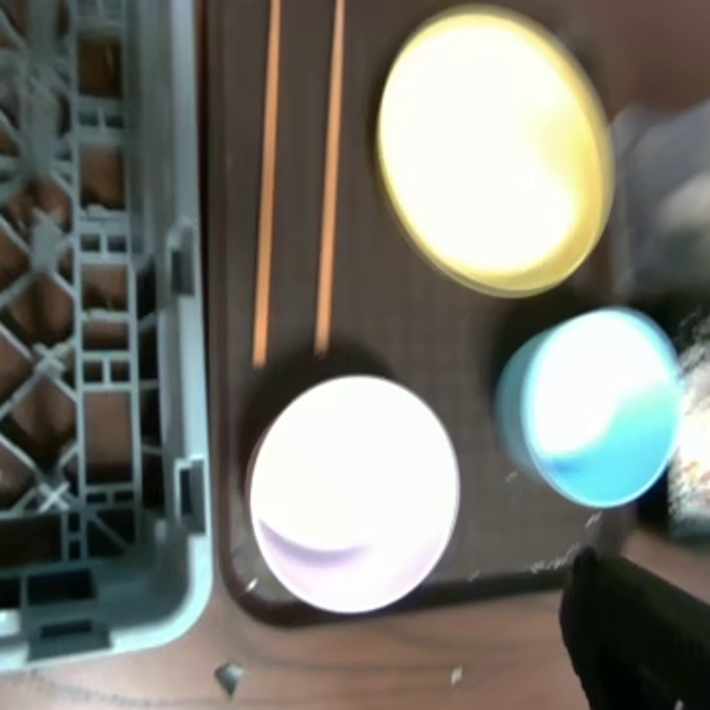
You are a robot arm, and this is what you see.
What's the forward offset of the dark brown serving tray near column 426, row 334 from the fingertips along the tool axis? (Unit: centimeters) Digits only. 30.3
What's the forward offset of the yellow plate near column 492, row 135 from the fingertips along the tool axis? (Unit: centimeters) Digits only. 38.9
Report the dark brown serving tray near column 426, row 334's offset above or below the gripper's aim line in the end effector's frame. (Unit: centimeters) 9.5 down
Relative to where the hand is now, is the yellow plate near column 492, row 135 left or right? right
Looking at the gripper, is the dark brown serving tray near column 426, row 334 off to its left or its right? right
